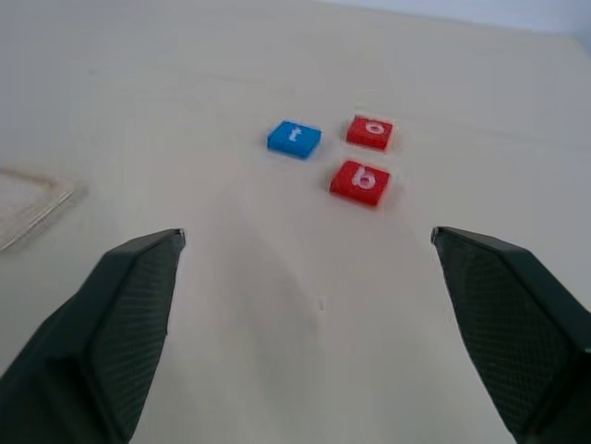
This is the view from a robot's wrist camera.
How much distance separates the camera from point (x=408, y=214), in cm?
22.2 centimeters
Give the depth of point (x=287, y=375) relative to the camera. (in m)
0.147 meters
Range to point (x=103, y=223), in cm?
20.0 centimeters
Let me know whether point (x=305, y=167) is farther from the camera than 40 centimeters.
no
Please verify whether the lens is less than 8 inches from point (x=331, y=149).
no
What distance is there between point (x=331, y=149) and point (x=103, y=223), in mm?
160 millimeters
